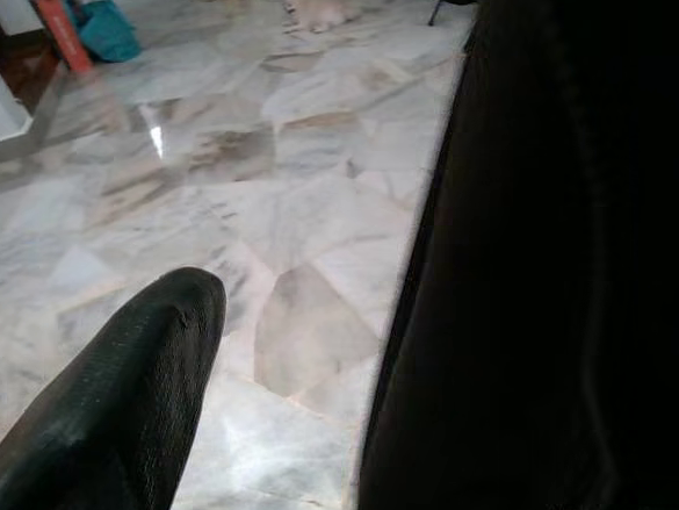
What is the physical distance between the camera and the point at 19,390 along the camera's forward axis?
0.994 meters

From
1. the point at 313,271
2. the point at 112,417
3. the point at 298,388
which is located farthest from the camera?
the point at 313,271

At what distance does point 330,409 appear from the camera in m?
0.851

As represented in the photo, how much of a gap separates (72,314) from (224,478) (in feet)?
1.994

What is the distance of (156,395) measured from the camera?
0.065 m

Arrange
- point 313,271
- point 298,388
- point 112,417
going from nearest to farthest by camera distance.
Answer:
point 112,417 → point 298,388 → point 313,271

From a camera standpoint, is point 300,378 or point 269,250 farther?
point 269,250

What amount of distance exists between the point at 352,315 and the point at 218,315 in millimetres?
896

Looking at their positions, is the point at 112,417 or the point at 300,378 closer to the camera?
the point at 112,417

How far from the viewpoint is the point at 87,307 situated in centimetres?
114.7

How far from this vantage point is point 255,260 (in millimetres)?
1163

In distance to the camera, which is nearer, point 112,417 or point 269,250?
point 112,417

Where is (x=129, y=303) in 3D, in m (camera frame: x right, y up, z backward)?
(-0.037, -0.009, -0.083)

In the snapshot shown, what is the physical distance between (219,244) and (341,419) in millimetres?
597

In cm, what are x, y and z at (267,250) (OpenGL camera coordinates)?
(-17.8, 0.9, -118.1)

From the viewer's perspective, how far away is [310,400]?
0.870 metres

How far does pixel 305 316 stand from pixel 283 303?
0.066m

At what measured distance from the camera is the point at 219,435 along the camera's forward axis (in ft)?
2.789

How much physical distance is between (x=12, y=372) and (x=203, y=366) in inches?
46.79

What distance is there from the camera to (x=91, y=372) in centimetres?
6.4

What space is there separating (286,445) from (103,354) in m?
0.817

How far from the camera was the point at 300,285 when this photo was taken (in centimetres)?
107.9

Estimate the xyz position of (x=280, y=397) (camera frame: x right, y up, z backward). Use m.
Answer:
(-0.110, -0.268, -0.883)
